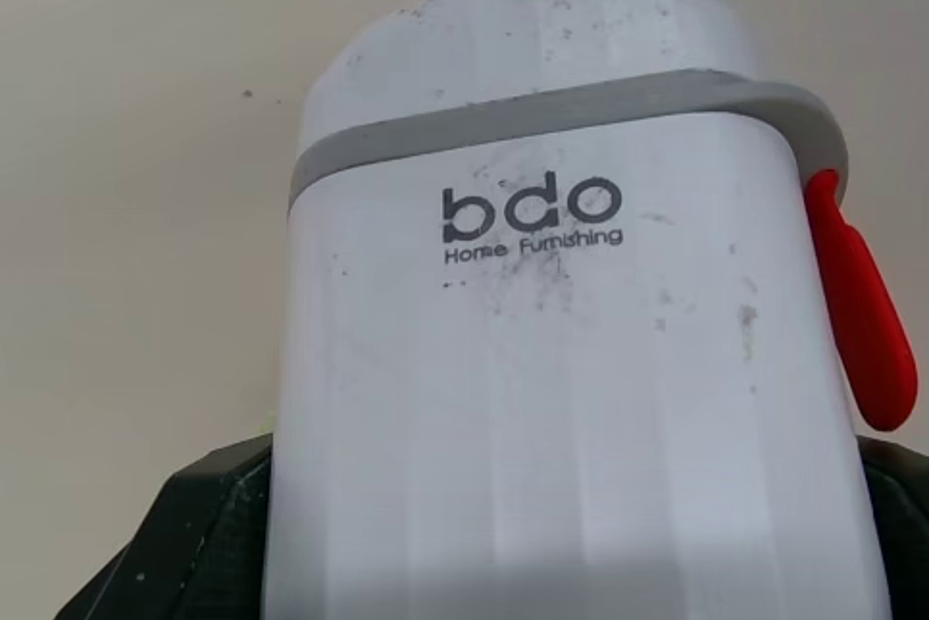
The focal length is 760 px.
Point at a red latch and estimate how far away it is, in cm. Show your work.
Position in the image: (860, 307)
Opposite edges: (817, 175), (900, 424)
Size in pixels = √((900 − 817)² + (424 − 175)²) = 262 px
Actual size ≈ 3.1 cm
Distance = focal length × actual size ÷ size in pixels = 760 × 3.1 ÷ 262 = 9.0 cm
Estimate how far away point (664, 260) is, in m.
0.07
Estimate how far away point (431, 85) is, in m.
0.09
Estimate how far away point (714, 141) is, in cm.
7.9
